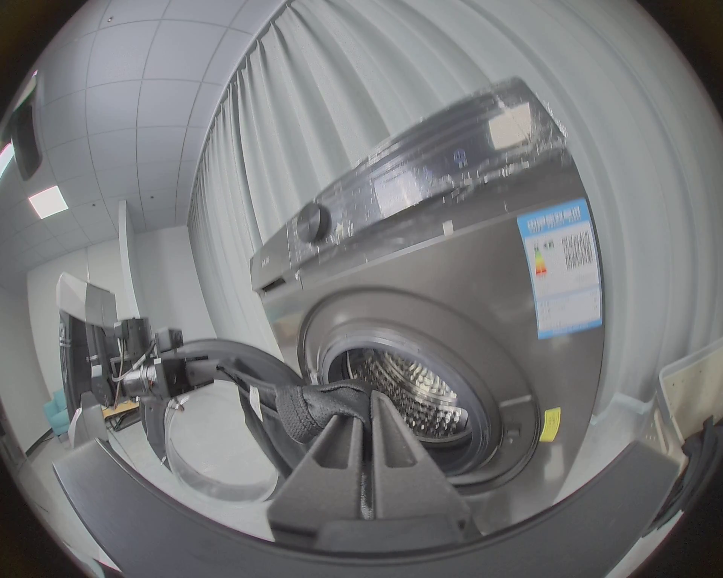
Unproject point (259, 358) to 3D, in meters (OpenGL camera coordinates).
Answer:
(-0.216, -0.146, -0.368)

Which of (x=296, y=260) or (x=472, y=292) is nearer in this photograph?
(x=472, y=292)

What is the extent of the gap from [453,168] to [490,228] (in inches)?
2.46

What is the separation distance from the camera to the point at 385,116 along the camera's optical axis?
630 millimetres

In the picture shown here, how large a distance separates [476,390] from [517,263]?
158mm

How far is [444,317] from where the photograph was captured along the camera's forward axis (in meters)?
0.203

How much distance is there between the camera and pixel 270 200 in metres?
1.019

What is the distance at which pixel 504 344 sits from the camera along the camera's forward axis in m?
0.166

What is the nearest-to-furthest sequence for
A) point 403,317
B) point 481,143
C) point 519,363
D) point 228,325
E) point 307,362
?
point 481,143, point 519,363, point 403,317, point 307,362, point 228,325

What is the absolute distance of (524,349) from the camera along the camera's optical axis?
153 millimetres

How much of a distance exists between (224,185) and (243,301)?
1.092 metres

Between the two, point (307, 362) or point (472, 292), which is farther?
point (307, 362)

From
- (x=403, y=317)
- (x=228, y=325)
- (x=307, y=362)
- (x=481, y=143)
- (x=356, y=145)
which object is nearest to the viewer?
(x=481, y=143)

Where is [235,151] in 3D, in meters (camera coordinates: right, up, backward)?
(-0.983, 1.067, -1.158)

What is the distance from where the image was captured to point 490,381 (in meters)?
0.188

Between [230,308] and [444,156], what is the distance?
8.150ft

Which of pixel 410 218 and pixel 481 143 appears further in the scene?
pixel 410 218

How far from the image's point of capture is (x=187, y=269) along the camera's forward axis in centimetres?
301.8

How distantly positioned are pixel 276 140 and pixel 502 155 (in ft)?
3.943

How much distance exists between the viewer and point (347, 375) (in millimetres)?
442

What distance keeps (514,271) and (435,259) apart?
0.075 meters

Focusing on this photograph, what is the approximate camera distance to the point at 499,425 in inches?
7.40

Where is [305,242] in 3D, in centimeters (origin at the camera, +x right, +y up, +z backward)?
(-8.1, 6.6, -26.8)
